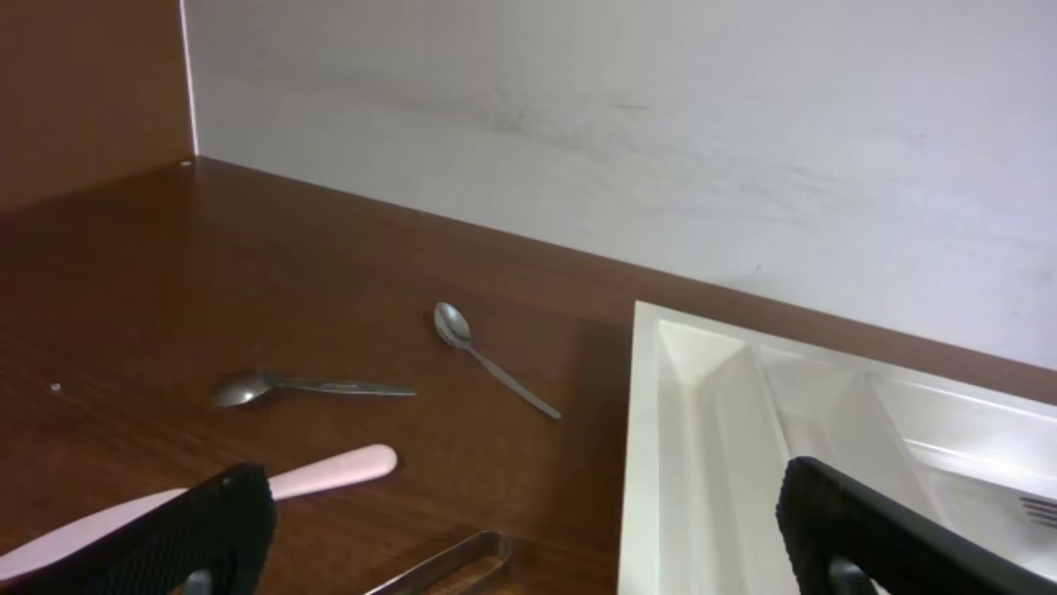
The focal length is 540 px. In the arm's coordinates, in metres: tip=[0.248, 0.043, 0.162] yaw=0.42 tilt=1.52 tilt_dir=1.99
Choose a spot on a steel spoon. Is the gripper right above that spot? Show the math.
Steel spoon: at (453, 328)
Where the gripper would land: below the picture
Error right in the picture ≈ -0.034 m
Error up in the picture ≈ 0.304 m
Picture right, in the arm's axes = (cos(yaw), sin(yaw)) = (cos(0.42), sin(0.42)) = (0.913, 0.408)
Picture up, in the arm's axes = (-sin(yaw), cos(yaw)) = (-0.408, 0.913)
Move = error right × picture right + error up × picture up = -0.034 × (0.913, 0.408) + 0.304 × (-0.408, 0.913) = (-0.155, 0.264) m
Target = tip + move = (0.248, 0.043) + (-0.155, 0.264) = (0.093, 0.307) m
Distance to move = √((-0.155)² + 0.264²) = 0.306 m
Lined up (within 0.02 m)? 0.306 ≥ 0.02, so no
